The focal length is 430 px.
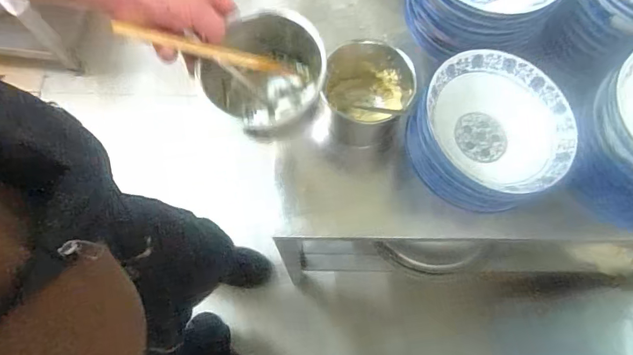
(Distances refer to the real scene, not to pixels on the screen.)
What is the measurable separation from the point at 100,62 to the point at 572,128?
152.9 cm

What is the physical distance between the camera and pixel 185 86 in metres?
1.59

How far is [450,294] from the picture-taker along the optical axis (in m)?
1.20

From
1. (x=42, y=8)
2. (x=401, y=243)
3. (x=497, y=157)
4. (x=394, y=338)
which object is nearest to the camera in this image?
(x=497, y=157)

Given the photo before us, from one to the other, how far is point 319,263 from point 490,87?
57.1 centimetres

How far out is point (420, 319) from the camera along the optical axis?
48.40 inches

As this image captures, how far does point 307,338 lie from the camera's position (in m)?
1.32

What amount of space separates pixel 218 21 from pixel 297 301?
3.499ft

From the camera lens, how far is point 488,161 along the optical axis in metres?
0.56

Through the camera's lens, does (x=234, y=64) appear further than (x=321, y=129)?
No

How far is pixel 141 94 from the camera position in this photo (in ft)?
5.21

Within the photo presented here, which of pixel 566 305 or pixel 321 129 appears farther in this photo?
pixel 566 305

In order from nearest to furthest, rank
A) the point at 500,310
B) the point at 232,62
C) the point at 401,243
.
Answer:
the point at 232,62, the point at 401,243, the point at 500,310

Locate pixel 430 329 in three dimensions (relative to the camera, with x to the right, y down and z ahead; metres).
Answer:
(0.320, 0.427, 1.206)

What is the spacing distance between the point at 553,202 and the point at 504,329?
632 millimetres

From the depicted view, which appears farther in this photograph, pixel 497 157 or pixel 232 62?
pixel 497 157

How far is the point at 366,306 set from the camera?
129.5 cm

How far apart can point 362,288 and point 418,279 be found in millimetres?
171

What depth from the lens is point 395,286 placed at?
1.28 m

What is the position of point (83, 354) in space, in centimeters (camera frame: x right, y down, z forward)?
(-19.0, 14.5, 35.1)

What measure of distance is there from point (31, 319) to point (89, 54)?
56.96 inches

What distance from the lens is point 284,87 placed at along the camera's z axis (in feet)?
1.69

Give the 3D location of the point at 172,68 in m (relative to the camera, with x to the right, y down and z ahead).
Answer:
(-0.518, -0.392, 1.550)
